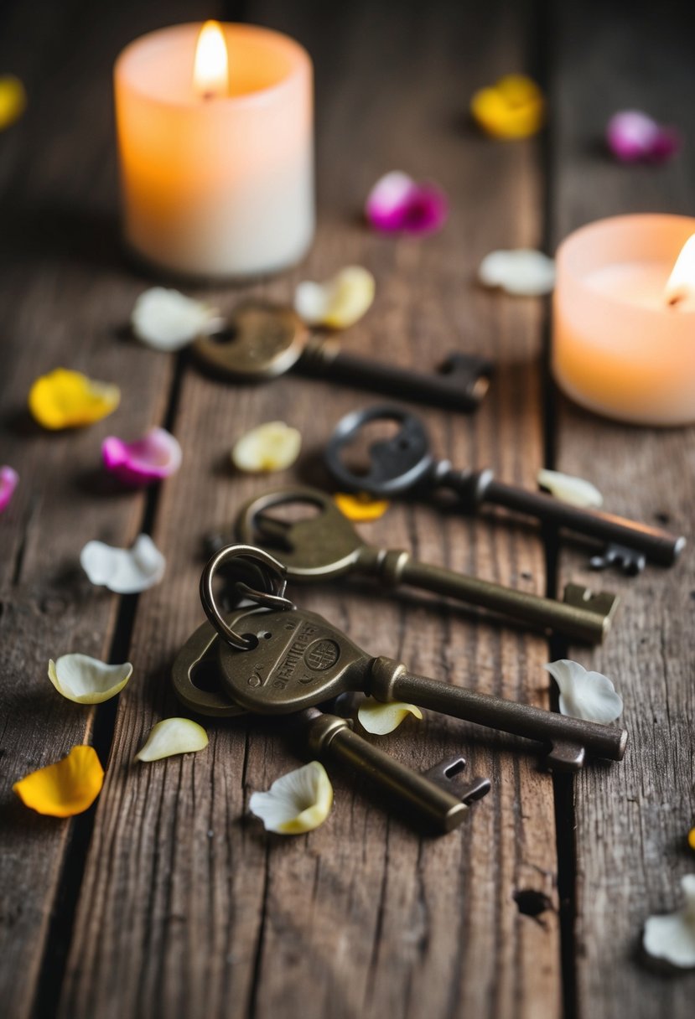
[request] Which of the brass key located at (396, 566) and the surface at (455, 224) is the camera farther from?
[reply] The surface at (455, 224).
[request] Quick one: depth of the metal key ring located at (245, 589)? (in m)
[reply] 0.325 m.
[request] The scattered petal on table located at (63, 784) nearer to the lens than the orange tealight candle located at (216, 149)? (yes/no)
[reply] Yes.
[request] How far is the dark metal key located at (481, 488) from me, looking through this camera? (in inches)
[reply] 14.5 in.
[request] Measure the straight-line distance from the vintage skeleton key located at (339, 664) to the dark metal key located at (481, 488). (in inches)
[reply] 2.7 in.
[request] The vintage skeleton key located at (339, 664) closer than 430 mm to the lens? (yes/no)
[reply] Yes.
